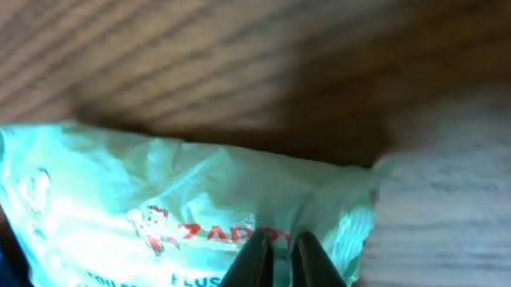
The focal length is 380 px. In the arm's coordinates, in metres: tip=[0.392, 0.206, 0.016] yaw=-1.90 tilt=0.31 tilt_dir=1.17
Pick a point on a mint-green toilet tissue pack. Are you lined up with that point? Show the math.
Mint-green toilet tissue pack: pixel (171, 219)
Where the gripper would land: (282, 251)
Error right in the image ~ -0.029 m
Error up in the image ~ 0.006 m
Image right, in the arm's axes = (cos(yaw), sin(yaw)) = (cos(-1.90), sin(-1.90)) = (-0.323, -0.946)
Image up, in the arm's axes = (-sin(yaw), cos(yaw)) = (0.946, -0.323)
Move = error right * image right + error up * image up = -0.029 * (-0.323, -0.946) + 0.006 * (0.946, -0.323) = (0.015, 0.025) m
New position = tip + move = (0.392, 0.206) + (0.015, 0.025) = (0.407, 0.231) m
Length of the move = sqrt(0.015**2 + 0.025**2) = 0.029 m
Lined up (within 0.02 m)? 0.029 >= 0.02, so no
